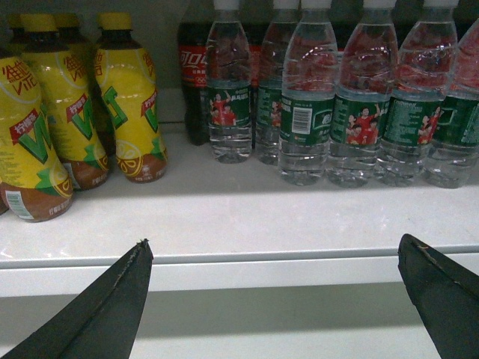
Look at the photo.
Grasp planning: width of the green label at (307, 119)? Edge to edge, the green label at (307, 119) spans 5.8 cm.
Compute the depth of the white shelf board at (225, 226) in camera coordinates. Looking through the camera, the white shelf board at (225, 226) is about 33.1 cm away.
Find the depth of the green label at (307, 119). The distance from the camera to the green label at (307, 119) is 35.1 cm.
